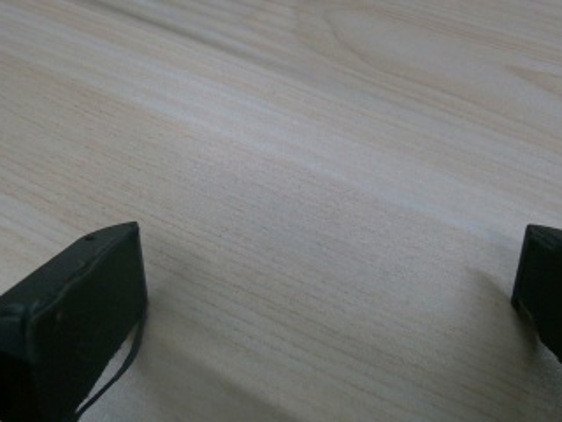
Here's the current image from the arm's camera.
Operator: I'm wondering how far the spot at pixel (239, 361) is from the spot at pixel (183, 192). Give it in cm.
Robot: I'd say 5.0 centimeters.
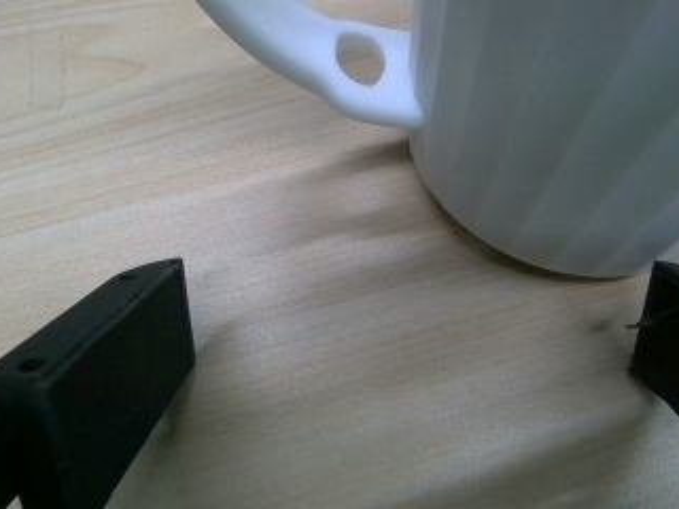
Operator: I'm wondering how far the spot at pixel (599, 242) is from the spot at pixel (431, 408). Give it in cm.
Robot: I'd say 4.5 centimeters.
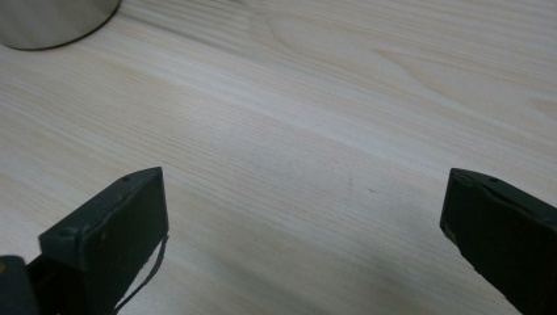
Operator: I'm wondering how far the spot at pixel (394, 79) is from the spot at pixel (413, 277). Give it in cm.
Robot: I'd say 10.4 centimeters.
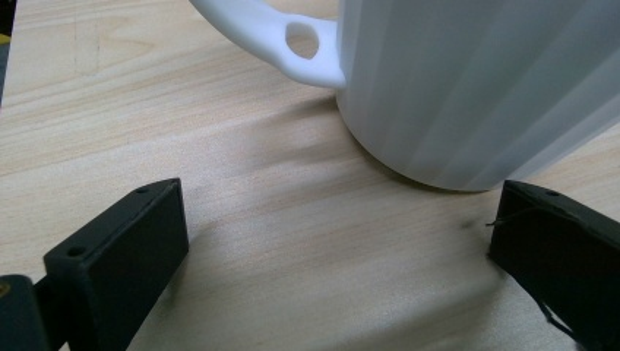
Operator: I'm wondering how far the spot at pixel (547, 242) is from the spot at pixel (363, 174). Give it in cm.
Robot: I'd say 5.5 centimeters.
